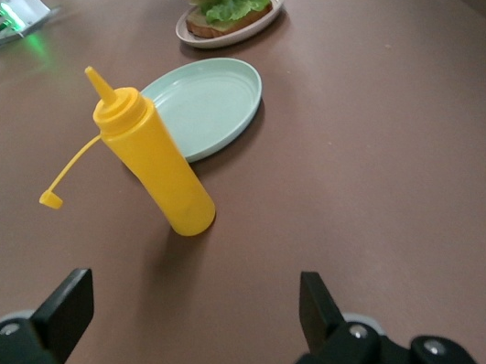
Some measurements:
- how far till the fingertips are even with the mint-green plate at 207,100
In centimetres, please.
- 32.7cm.
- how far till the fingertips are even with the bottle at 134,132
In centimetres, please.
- 9.3cm.
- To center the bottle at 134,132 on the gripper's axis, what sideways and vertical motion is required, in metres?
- Left 0.050m / up 0.062m.
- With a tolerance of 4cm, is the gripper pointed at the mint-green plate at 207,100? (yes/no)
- No.
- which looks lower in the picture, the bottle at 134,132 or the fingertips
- The fingertips.
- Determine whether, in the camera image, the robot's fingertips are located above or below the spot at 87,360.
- Above.
